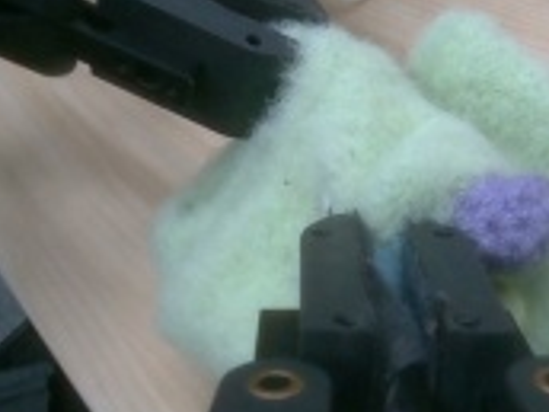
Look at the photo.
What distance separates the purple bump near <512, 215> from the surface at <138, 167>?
6.2 inches.
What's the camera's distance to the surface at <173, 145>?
9.0 inches.
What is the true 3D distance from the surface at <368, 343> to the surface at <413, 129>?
1.8 inches.
